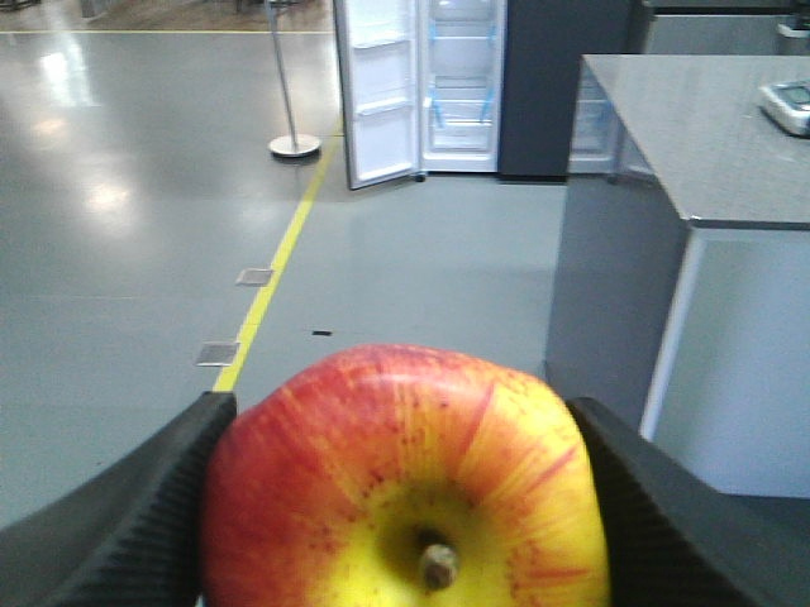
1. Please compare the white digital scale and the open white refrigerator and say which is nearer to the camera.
white digital scale
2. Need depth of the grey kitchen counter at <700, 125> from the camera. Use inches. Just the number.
41.9
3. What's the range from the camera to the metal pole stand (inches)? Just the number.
134.5
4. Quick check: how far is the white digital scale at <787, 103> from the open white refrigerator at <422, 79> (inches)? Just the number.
76.0
